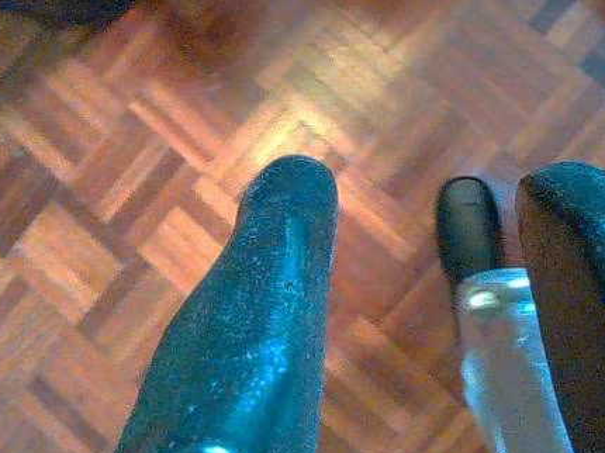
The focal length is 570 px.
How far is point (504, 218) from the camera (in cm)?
65.6
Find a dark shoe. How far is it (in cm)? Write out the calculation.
Position in the image: (469, 227)
Opposite edges: (438, 234), (500, 226)
Size in pixels = √((500 - 438)² + (234 - 226)²) = 63 px
Actual size ≈ 7.0 cm
Distance from the camera = focal length × actual size / size in pixels = 570 × 7.0 / 63 = 63.3 cm
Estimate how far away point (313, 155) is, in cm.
66.9
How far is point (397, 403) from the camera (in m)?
0.661
